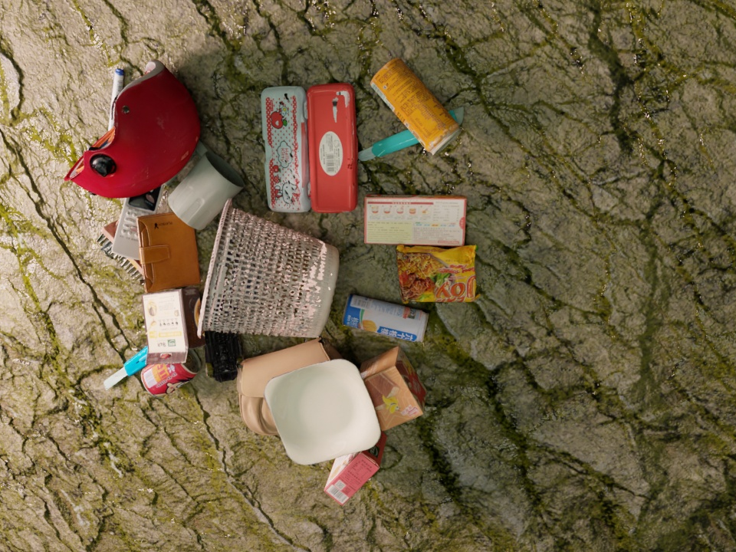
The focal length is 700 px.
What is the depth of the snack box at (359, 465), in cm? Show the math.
Opposite edges: (386, 434), (326, 494)
Actual span parallel to the image plane ≈ 14.5 cm
Apparent span = √((386 - 326)² + (494 - 434)²) = 85 px
Depth = focal length · actual span / apparent span = 700 · 14.5 / 85 = 119.4 cm
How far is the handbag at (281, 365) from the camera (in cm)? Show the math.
Opposite edges: (320, 338), (248, 427)
Actual span parallel to the image plane ≈ 19.7 cm
Apparent span = √((320 - 248)² + (427 - 338)²) = 114 px
Depth = focal length · actual span / apparent span = 700 · 19.7 / 114 = 121.0 cm
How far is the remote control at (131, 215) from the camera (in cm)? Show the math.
Opposite edges: (162, 186), (125, 257)
Actual span parallel to the image plane ≈ 13.7 cm
Apparent span = √((162 - 125)² + (257 - 186)²) = 80 px
Depth = focal length · actual span / apparent span = 700 · 13.7 / 80 = 119.9 cm
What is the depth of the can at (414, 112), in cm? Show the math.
Opposite edges: (381, 67), (447, 143)
Actual span parallel to the image plane ≈ 14.8 cm
Apparent span = √((447 - 381)² + (143 - 67)²) = 101 px
Depth = focal length · actual span / apparent span = 700 · 14.8 / 101 = 102.6 cm
